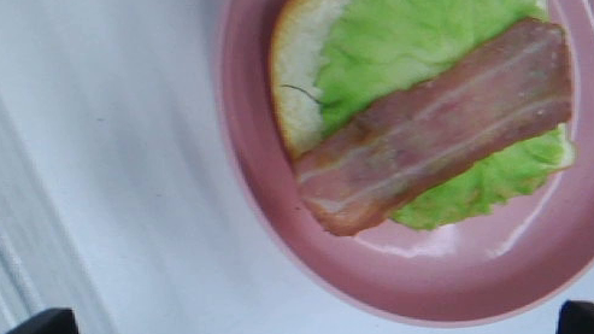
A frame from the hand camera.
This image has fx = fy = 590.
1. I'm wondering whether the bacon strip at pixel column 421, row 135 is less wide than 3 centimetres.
no
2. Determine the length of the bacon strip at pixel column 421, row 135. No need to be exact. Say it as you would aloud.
thirteen centimetres
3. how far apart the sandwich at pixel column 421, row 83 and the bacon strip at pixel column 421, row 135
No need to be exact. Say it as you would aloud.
two centimetres
